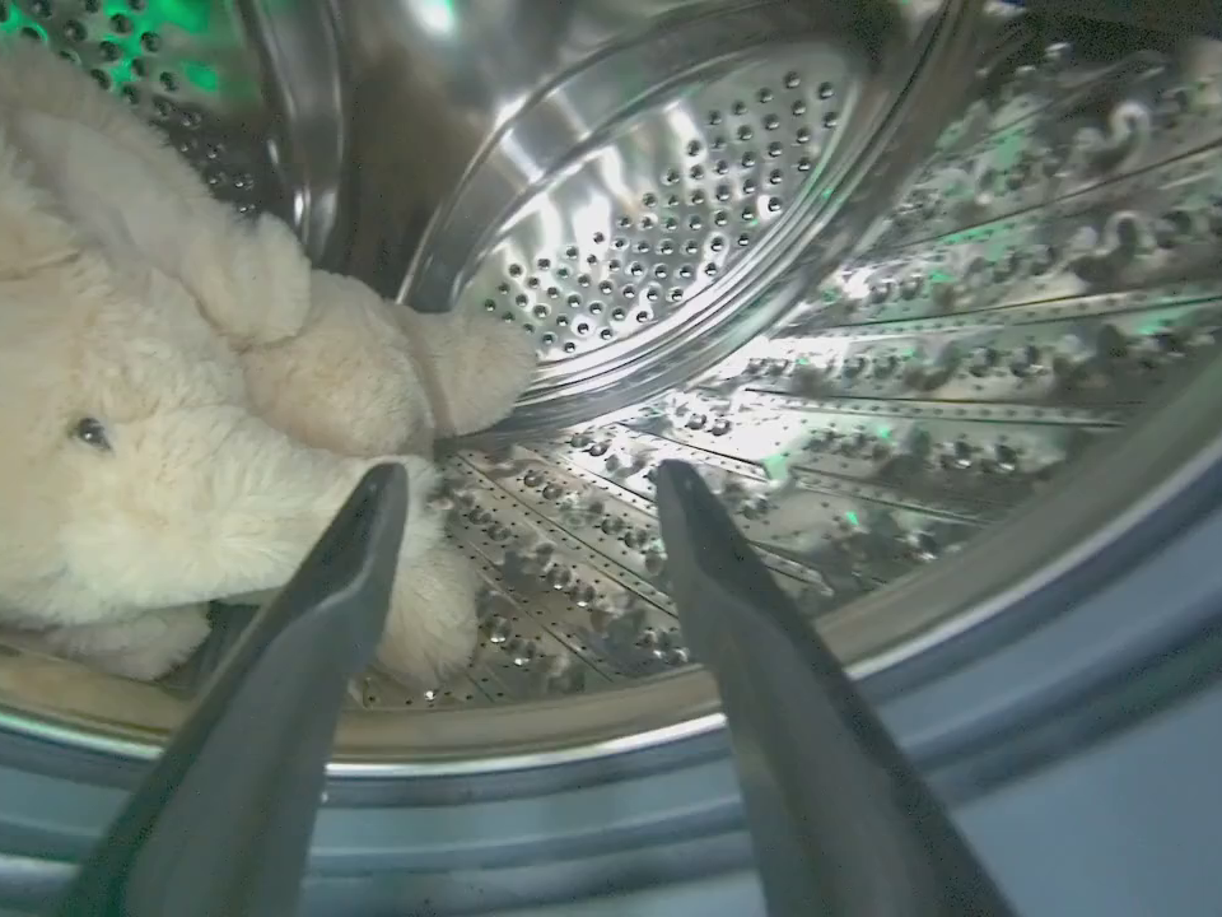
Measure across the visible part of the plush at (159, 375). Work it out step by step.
Real size ≈ 13.4 cm
Opposite edges: (13, 625), (249, 222)
Size in pixels = √((249 - 13)² + (625 - 222)²) = 467 px
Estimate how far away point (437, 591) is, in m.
0.217
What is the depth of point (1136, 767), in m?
0.105
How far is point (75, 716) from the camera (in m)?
0.143
